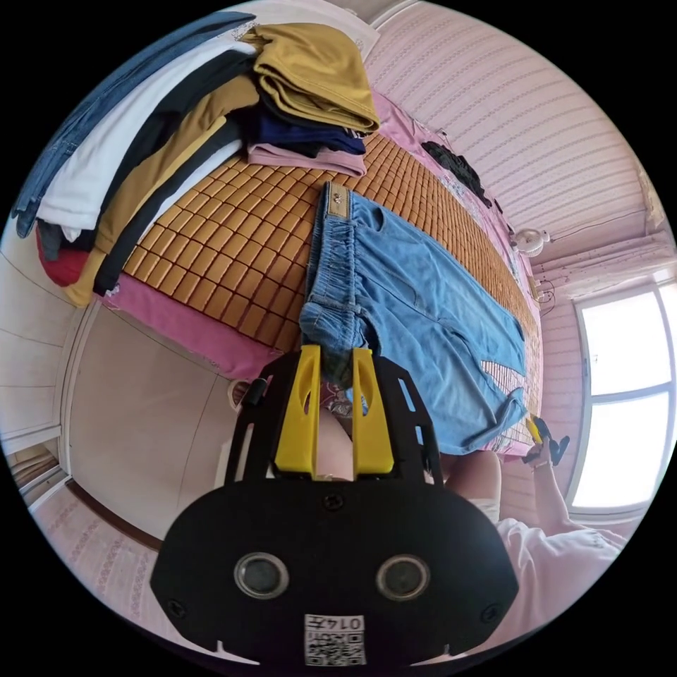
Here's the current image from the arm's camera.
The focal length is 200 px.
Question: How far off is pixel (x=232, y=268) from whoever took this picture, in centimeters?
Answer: ~25 centimeters

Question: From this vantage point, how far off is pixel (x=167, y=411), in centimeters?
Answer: ~60 centimeters

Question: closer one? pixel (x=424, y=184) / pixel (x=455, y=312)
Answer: pixel (x=455, y=312)

